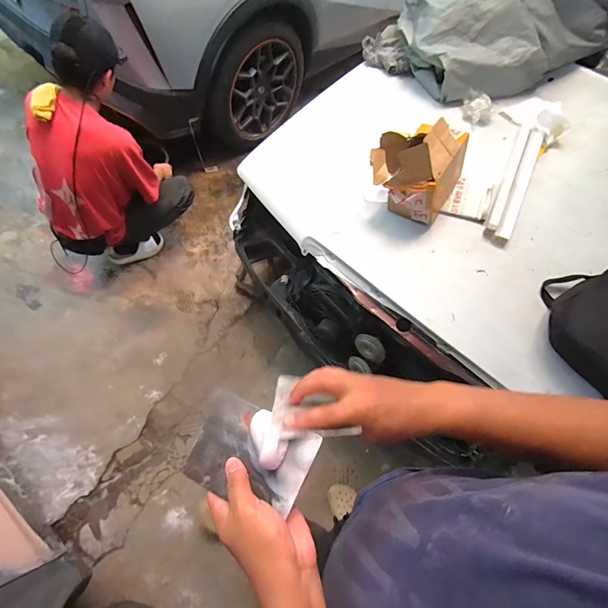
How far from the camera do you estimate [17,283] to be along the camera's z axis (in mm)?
1742

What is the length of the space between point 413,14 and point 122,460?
6.415ft

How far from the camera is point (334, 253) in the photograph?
915mm

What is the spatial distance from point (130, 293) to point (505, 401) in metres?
1.77

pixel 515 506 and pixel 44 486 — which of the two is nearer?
pixel 515 506

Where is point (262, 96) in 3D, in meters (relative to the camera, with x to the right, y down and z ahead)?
(-0.253, -1.265, 2.133)

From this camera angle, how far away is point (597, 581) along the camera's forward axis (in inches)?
8.00

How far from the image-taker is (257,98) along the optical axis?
6.971 feet

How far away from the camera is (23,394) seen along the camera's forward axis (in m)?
1.51

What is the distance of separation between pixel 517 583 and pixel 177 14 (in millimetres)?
2075

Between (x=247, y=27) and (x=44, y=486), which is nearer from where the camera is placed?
(x=44, y=486)

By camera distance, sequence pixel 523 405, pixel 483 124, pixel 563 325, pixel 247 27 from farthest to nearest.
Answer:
pixel 247 27 > pixel 483 124 > pixel 563 325 > pixel 523 405

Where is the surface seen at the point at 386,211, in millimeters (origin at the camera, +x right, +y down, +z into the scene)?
(217, -243, 924)

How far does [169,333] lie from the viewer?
1.67 m

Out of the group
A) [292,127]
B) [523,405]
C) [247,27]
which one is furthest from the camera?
[247,27]

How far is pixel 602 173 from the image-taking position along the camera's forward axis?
1.02m

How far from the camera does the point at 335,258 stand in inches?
36.08

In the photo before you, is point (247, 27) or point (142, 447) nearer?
point (142, 447)

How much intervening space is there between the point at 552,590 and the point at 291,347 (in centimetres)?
141.5

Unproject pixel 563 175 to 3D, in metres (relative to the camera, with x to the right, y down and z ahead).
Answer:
(0.743, -0.368, 1.005)

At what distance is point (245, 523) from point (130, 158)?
1405mm

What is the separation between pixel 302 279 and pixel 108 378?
102.6cm

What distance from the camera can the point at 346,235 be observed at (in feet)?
2.95
